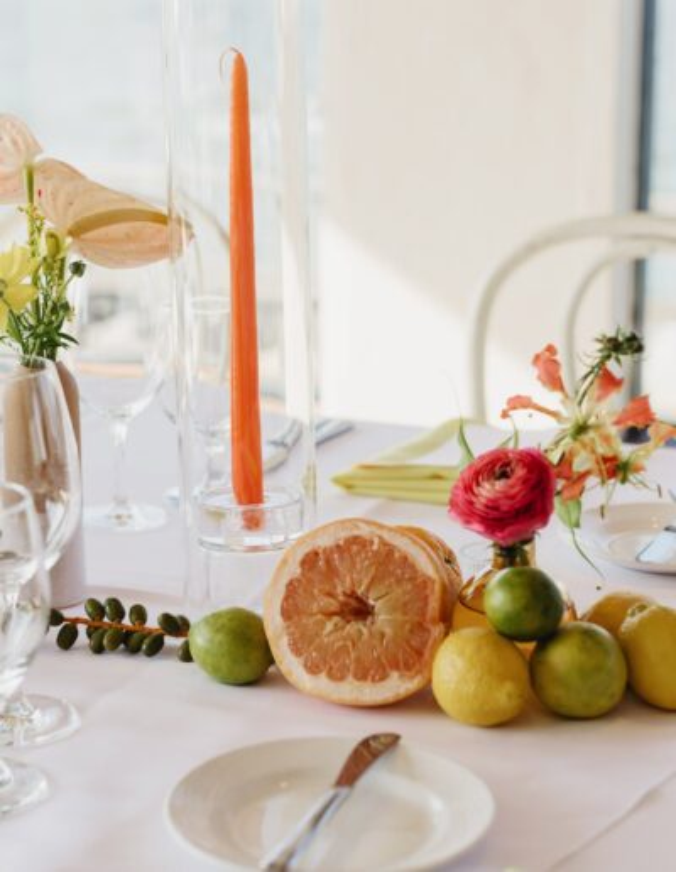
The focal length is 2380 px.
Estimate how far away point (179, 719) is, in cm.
119.0
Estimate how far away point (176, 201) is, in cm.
126.9
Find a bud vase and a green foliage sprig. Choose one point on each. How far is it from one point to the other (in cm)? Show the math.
Bud vase: at (75, 548), depth: about 134.5 cm
Green foliage sprig: at (120, 631), depth: about 127.8 cm
Difference across the image: about 5.2 cm
Depth difference = 134.5 - 127.8 = 6.7 cm
Total distance = sqrt(difference across the image^2 + depth difference^2) = sqrt(5.2^2 + 6.7^2) = 8.5 cm
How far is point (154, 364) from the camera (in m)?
1.502
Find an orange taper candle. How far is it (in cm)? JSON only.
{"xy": [244, 301], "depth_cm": 127.2}
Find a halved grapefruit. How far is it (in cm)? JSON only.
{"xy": [360, 610], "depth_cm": 121.3}
